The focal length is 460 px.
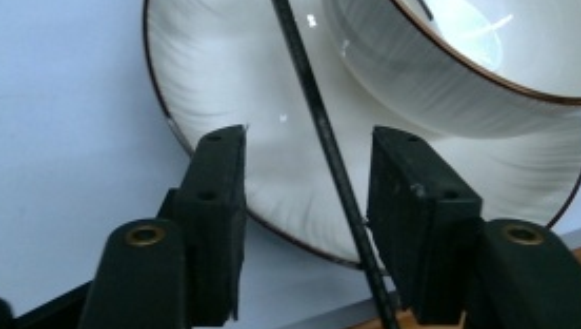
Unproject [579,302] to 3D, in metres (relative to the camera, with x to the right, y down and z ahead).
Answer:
(0.038, 0.018, 0.061)

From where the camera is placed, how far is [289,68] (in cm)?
18.9

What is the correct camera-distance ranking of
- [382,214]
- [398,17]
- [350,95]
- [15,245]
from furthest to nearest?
[350,95] > [15,245] > [398,17] > [382,214]

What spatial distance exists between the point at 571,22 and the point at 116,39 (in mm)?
175

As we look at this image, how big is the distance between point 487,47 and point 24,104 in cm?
18.1

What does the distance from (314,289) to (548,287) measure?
0.356 feet

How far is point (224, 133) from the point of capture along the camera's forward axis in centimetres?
10.6

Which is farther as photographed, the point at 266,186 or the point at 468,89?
the point at 266,186

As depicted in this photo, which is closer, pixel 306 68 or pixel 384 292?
pixel 384 292

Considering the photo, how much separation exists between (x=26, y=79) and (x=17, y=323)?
0.433 feet

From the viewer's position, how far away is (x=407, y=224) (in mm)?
88

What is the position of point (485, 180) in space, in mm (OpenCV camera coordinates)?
(79, 6, 186)

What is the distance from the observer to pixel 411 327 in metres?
0.162

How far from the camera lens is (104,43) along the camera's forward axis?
0.181m

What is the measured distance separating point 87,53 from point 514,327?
6.80 inches

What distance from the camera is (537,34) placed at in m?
0.177

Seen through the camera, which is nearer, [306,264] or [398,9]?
[398,9]

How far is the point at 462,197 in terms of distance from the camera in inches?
3.15

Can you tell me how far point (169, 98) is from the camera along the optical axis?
0.147m

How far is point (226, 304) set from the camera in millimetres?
82

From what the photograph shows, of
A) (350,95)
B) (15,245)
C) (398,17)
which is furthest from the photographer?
(350,95)

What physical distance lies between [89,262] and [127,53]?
83mm

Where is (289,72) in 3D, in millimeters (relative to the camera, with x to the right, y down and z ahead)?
(-1, -38, 188)
